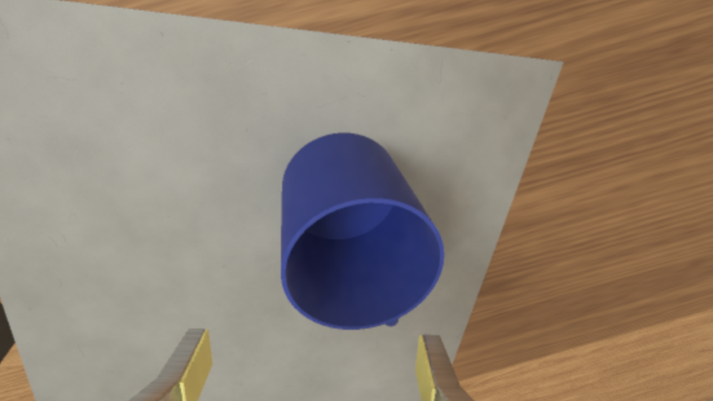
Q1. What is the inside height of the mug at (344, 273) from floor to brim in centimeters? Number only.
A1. 8

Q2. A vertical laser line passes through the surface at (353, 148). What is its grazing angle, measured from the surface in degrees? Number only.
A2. 1

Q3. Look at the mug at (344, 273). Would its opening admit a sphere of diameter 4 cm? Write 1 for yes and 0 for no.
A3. 1

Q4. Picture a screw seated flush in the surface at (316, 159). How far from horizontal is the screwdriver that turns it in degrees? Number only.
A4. 1

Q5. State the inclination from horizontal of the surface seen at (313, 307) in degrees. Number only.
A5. 90

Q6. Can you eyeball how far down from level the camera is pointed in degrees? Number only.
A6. 58

